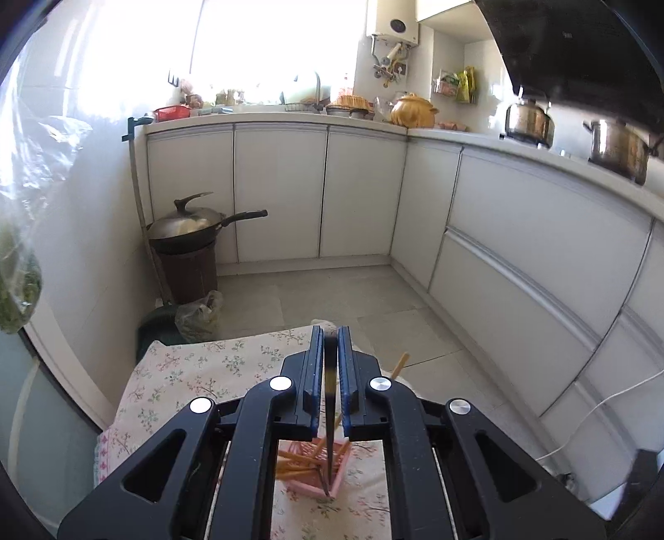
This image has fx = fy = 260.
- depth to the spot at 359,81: 1338 millimeters
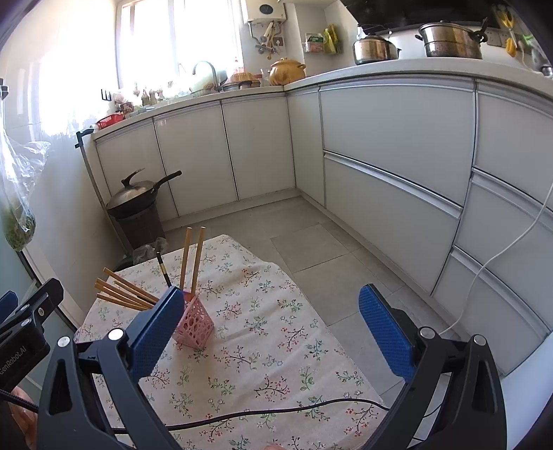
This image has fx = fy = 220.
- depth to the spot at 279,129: 1256 millimeters
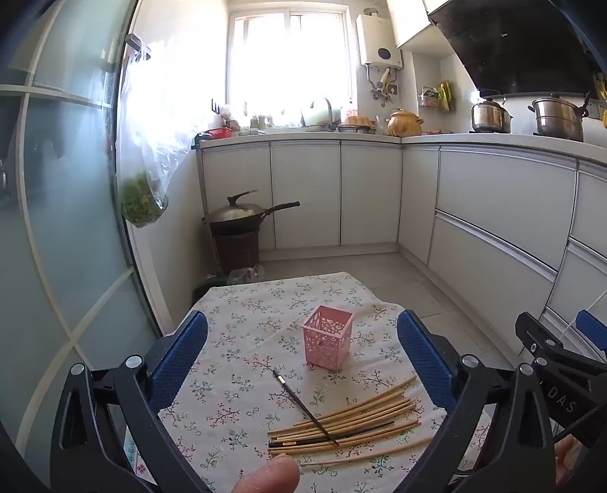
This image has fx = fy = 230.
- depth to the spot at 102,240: 334 millimeters
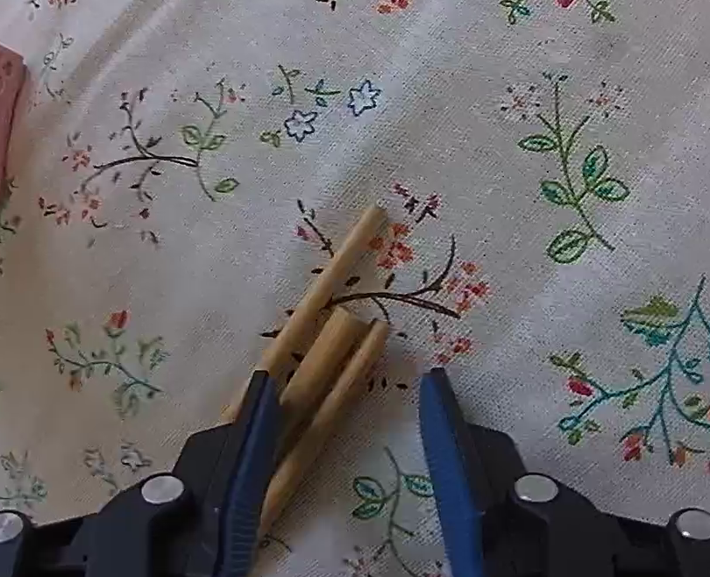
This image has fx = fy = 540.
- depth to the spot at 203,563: 68 millimeters
